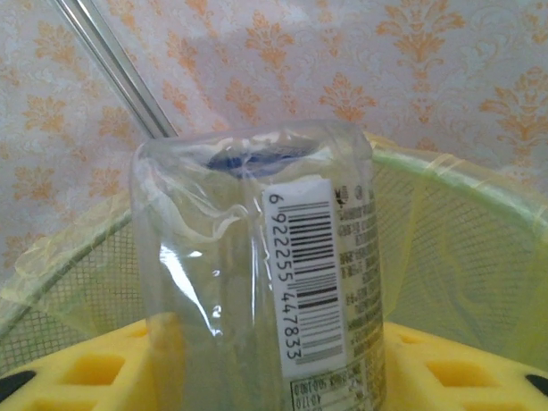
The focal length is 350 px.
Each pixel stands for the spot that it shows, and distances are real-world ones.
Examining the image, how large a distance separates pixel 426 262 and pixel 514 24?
151 mm

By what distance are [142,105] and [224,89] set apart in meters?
0.187

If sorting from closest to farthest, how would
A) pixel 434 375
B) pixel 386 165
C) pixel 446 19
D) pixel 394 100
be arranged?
pixel 434 375, pixel 386 165, pixel 446 19, pixel 394 100

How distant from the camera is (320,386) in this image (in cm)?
6.3

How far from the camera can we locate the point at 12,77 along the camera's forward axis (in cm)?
43.3

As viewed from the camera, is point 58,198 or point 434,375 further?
point 58,198

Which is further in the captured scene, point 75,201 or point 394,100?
point 75,201

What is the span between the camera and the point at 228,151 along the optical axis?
71 millimetres

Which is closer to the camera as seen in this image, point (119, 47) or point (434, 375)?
point (434, 375)

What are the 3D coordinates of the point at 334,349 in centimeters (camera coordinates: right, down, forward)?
(1.1, 2.6, 6.4)

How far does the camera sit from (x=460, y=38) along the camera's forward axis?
224mm

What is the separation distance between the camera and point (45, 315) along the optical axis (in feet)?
0.608

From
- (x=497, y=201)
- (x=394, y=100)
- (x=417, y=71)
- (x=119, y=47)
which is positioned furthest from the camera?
(x=119, y=47)

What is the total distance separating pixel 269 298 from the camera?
6.3 centimetres

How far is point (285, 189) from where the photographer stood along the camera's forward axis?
6.2 centimetres

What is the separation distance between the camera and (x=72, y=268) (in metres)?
0.193

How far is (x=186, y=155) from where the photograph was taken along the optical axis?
0.238 feet

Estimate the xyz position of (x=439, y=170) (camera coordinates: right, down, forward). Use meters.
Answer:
(0.068, -0.014, 0.142)

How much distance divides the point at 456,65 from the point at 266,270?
0.795 ft

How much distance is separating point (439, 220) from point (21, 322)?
8.30 inches

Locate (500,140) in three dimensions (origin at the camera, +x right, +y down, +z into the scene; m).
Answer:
(0.170, -0.049, 0.257)

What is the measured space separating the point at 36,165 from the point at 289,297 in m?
0.529

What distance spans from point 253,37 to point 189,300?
0.319 meters
